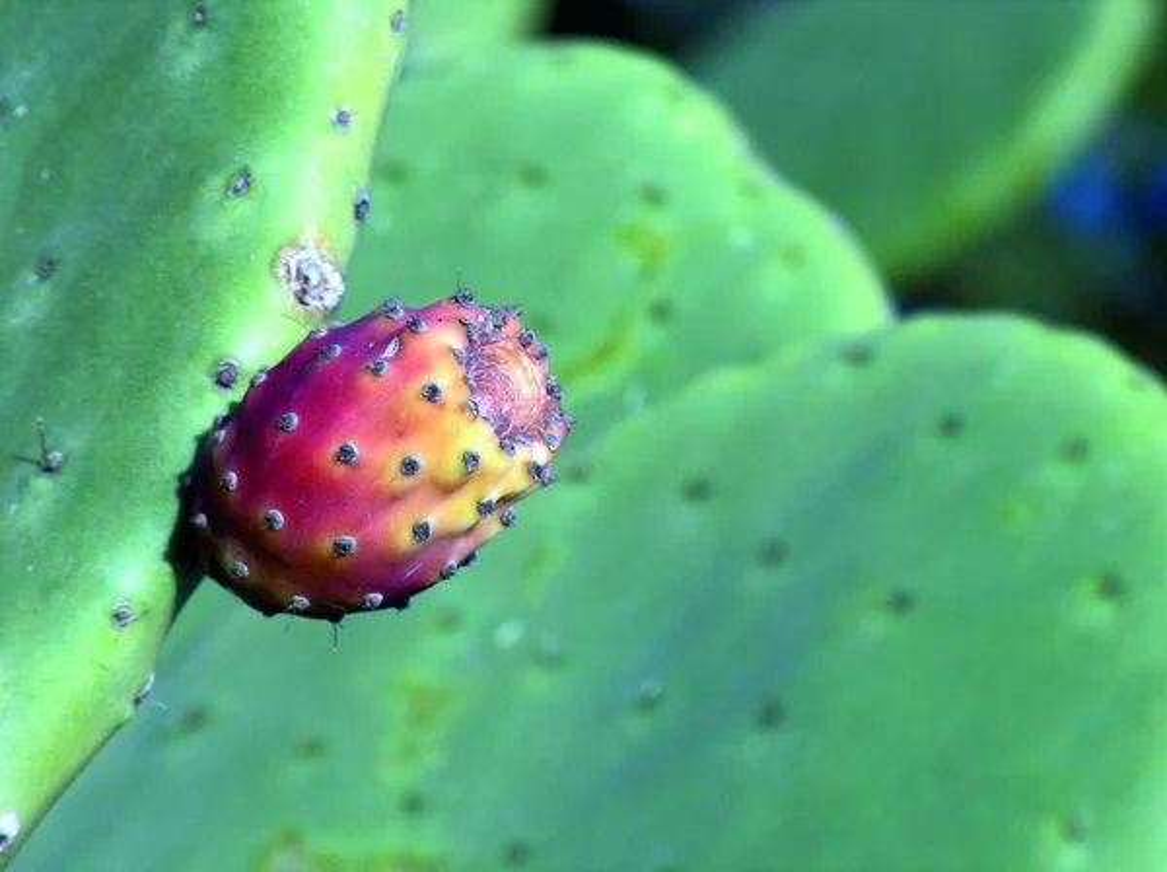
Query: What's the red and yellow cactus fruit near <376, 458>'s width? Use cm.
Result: 4.7 centimetres.
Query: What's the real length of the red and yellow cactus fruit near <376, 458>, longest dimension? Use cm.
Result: 6.8 centimetres.
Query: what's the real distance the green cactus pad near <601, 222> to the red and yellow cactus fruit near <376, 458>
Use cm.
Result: 28.6 centimetres.
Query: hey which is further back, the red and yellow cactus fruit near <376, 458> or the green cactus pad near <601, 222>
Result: The green cactus pad.
